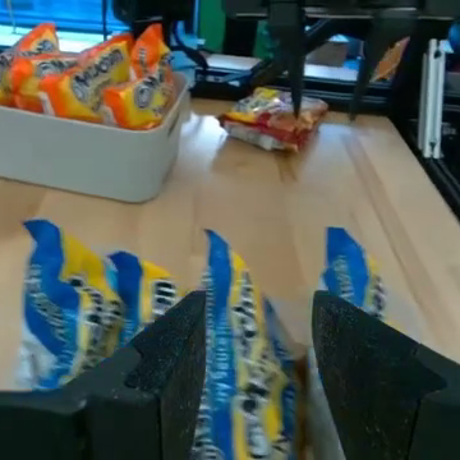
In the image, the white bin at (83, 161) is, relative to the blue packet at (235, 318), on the left.
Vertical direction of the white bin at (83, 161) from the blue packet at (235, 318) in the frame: up
